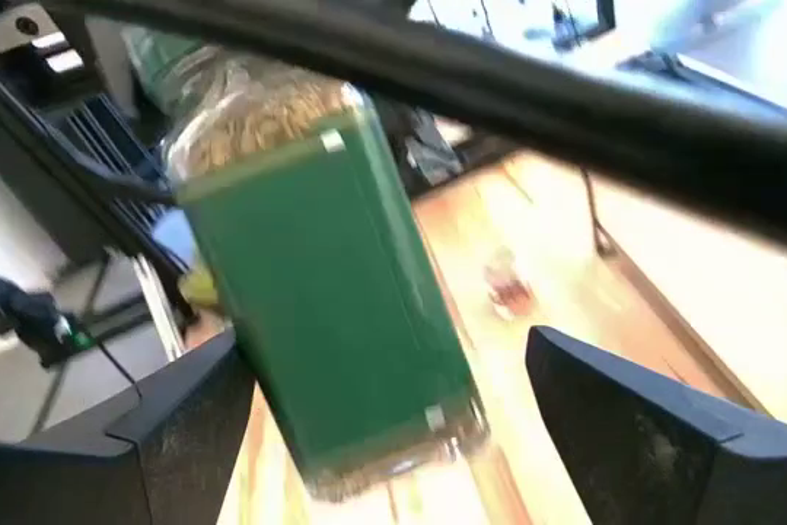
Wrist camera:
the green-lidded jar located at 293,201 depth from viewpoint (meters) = 0.090
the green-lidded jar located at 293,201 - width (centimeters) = 4.1
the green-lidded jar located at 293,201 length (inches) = 3.3
